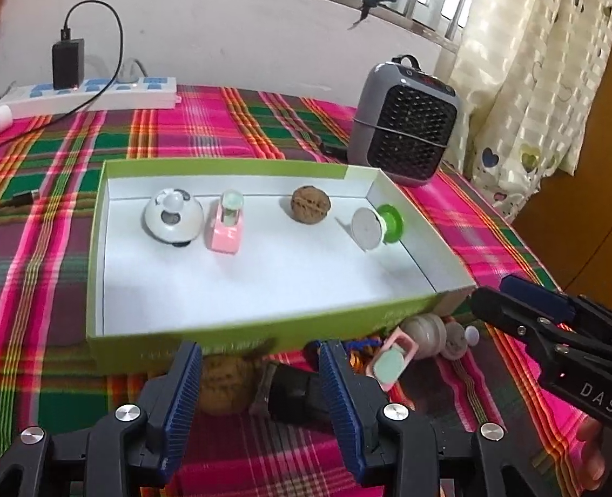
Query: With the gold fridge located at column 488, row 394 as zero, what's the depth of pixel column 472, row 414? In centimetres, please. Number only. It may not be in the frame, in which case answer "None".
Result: None
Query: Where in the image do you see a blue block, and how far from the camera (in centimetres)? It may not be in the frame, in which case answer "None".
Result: None
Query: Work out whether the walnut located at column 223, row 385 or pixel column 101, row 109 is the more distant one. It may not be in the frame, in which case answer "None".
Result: pixel column 101, row 109
